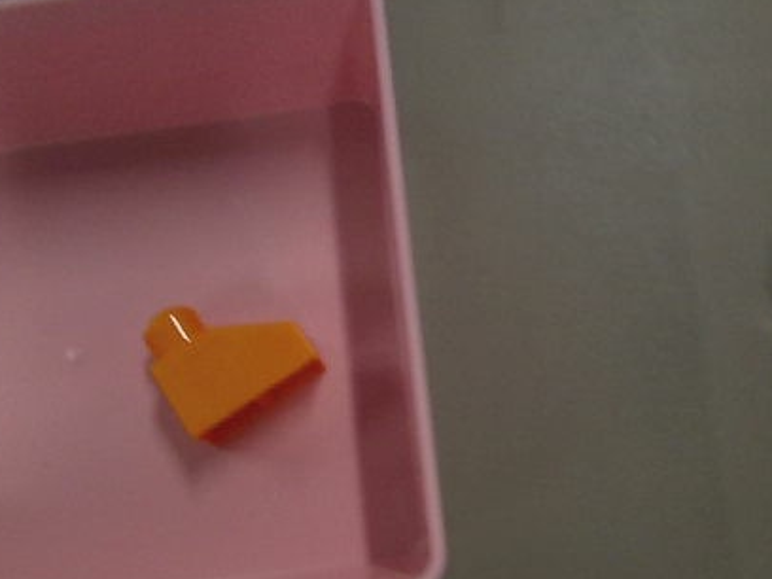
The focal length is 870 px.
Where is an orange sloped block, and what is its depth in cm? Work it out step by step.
Location: (218, 375)
Endpoints: (166, 394), (266, 324)
Apparent size = √((266 − 166)² + (394 − 324)²) = 122 px
True size ≈ 5.2 cm
Depth = focal length × true size ÷ apparent size = 870 × 5.2 ÷ 122 = 37.1 cm
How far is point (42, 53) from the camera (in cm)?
36.3
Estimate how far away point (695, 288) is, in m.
0.40
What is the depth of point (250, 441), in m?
0.40
